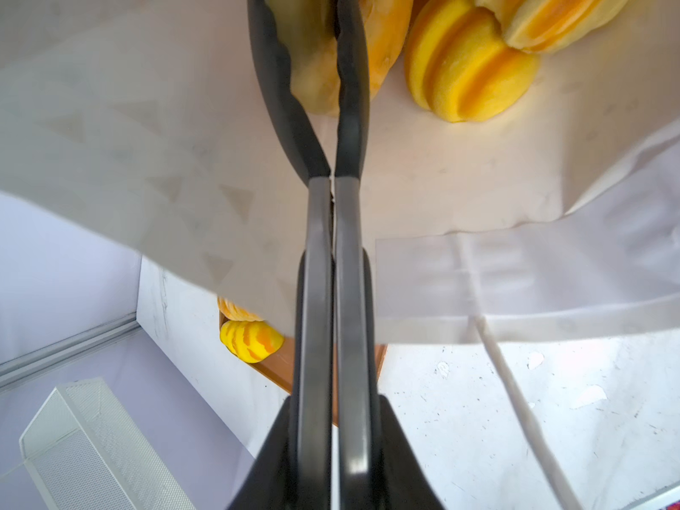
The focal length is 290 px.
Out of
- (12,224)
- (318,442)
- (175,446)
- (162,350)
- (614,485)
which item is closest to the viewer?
(318,442)

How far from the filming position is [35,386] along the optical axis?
1.716 feet

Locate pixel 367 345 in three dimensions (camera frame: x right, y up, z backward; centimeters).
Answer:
(0.6, -1.9, -6.6)

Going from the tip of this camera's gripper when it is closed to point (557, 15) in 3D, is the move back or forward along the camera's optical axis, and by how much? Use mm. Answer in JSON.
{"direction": "forward", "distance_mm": 27}

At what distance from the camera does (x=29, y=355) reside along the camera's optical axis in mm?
530

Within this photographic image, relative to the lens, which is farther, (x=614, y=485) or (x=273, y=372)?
(x=273, y=372)

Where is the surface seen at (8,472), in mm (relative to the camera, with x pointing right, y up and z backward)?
(-500, -307, -429)

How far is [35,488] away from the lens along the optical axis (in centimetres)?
42.5

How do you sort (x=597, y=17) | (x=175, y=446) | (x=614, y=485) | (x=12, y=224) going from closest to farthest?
(x=597, y=17) < (x=614, y=485) < (x=12, y=224) < (x=175, y=446)

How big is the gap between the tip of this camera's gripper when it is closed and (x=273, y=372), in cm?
38.3

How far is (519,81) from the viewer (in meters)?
0.153

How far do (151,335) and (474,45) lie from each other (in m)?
0.738

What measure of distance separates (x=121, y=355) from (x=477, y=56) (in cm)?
78.6

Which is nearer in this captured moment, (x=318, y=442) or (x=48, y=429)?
(x=318, y=442)

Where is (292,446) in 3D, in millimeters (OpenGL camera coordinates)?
(-11, -39, -63)

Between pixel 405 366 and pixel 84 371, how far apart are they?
0.643m

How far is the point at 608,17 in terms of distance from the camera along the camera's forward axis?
0.133m

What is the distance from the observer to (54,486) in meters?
0.423

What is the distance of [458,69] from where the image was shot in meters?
0.150

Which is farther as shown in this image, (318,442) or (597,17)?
(597,17)

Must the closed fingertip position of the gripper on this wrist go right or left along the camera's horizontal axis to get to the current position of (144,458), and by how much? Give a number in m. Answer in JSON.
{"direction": "left", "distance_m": 0.271}

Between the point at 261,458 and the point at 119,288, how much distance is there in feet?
2.305

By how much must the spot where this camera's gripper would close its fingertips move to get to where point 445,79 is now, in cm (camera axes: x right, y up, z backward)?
(5.9, 13.9, -6.1)

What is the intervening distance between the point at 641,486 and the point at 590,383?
8.9cm

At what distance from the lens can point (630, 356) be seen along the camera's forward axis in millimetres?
228

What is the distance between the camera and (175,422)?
0.573 m
